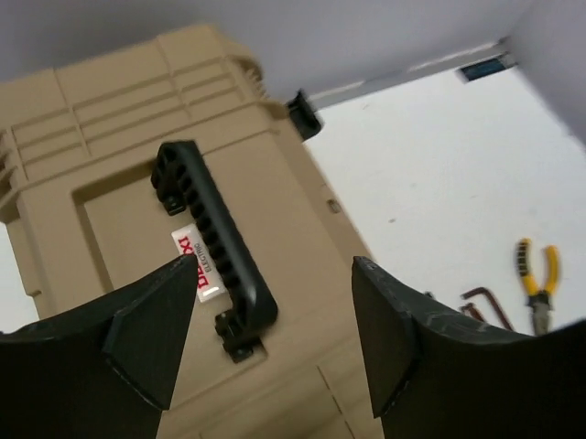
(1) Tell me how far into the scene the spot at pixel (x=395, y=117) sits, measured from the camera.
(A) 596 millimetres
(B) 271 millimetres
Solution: A
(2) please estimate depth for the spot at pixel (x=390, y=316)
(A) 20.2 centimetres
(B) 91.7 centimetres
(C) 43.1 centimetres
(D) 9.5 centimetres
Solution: D
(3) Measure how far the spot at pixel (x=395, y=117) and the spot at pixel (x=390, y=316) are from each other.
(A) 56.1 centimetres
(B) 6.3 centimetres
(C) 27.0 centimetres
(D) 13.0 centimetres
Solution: A
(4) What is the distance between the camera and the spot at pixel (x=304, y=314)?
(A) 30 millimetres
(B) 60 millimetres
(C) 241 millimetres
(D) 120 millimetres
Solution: C
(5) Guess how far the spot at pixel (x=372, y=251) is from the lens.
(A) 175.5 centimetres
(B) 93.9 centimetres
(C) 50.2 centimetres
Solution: C
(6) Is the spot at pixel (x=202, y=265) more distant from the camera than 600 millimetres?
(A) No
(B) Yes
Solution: A
